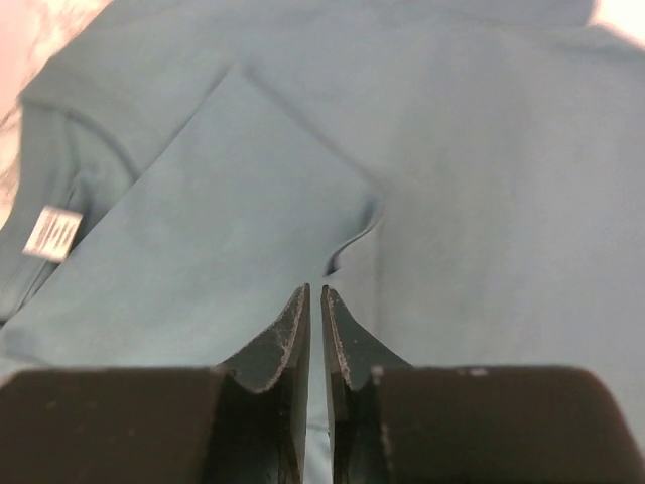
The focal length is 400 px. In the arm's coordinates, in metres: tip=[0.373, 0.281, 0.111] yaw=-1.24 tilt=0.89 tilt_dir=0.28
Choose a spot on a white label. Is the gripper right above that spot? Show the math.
White label: at (50, 241)
Spot straight below the gripper: (307, 280)
Offset right in the image ≈ -0.148 m
Offset up in the image ≈ 0.024 m
Image right, in the arm's axes = (cos(yaw), sin(yaw)) = (cos(-1.24), sin(-1.24)) = (0.325, -0.946)
Image up, in the arm's axes = (-sin(yaw), cos(yaw)) = (0.946, 0.325)
Move = offset right × image right + offset up × image up = -0.148 × (0.325, -0.946) + 0.024 × (0.946, 0.325) = (-0.025, 0.148) m
Target = tip + move = (0.373, 0.281) + (-0.025, 0.148) = (0.348, 0.429) m
Distance to move = √((-0.025)² + 0.148²) = 0.150 m
Lined up (within 0.02 m)? 0.150 ≥ 0.02, so no
